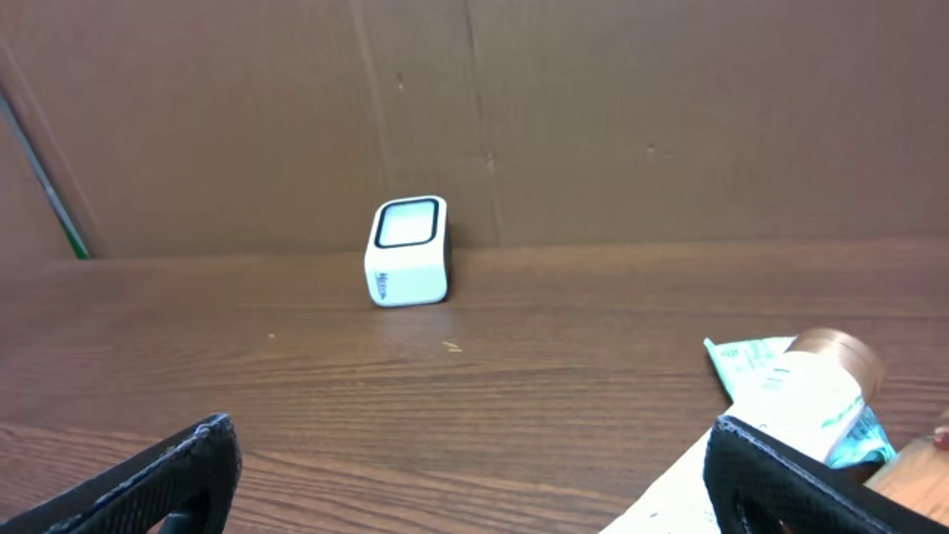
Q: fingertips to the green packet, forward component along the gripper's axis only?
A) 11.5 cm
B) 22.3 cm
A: B) 22.3 cm
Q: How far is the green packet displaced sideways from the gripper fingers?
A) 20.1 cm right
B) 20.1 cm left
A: A) 20.1 cm right
